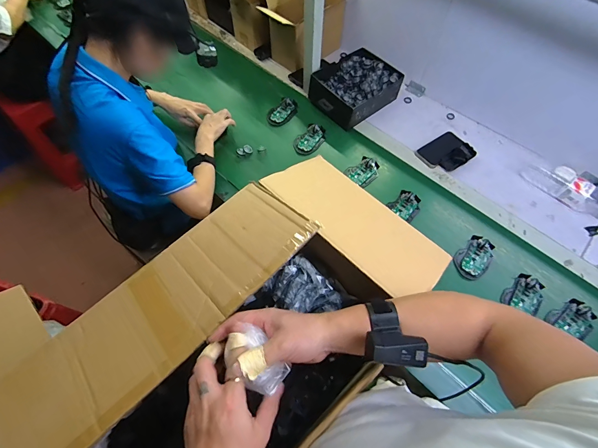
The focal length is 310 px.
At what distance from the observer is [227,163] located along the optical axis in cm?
89.9

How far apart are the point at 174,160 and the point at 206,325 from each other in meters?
0.44

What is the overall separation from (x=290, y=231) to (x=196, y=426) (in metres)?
0.26

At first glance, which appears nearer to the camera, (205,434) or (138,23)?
(205,434)

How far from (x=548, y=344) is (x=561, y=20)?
0.72 meters

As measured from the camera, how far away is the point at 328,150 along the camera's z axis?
37.23 inches

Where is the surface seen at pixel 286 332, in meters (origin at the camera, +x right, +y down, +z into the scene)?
(-0.015, 0.131, 0.378)

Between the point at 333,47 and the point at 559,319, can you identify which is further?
the point at 333,47

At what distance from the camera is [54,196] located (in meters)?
1.88

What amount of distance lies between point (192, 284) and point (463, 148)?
808mm

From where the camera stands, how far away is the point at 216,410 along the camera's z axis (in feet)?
1.12

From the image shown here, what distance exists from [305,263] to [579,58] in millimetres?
786

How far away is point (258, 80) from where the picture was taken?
105.9cm

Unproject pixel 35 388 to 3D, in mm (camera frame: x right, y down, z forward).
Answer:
(-338, 211, 402)

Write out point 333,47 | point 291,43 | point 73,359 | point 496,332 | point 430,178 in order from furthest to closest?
point 333,47 > point 291,43 > point 430,178 > point 73,359 > point 496,332

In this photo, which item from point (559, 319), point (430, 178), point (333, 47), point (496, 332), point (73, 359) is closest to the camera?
point (496, 332)

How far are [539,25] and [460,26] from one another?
7.93 inches

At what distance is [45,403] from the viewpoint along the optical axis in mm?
388

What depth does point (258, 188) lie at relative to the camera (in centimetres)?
54.5

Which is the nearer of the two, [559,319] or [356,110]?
[559,319]

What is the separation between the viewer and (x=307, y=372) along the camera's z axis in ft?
1.55

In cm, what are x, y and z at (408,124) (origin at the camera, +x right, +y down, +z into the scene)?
(33.6, -30.8, 96.5)

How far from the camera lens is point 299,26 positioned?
0.95 m
